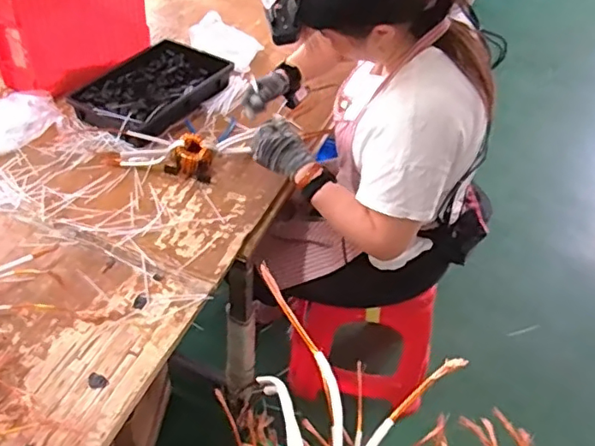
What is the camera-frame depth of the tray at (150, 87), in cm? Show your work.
Edge pixels: (93, 126), (212, 55)
Actual span across the line of sight ≈ 35.1 cm
Span in the image = √((212 - 93)² + (126 - 55)²) = 139 px
Focal length ≈ 560 px
Distance from the camera = focal length × actual span / span in the image = 560 × 35.1 / 139 = 141.4 cm
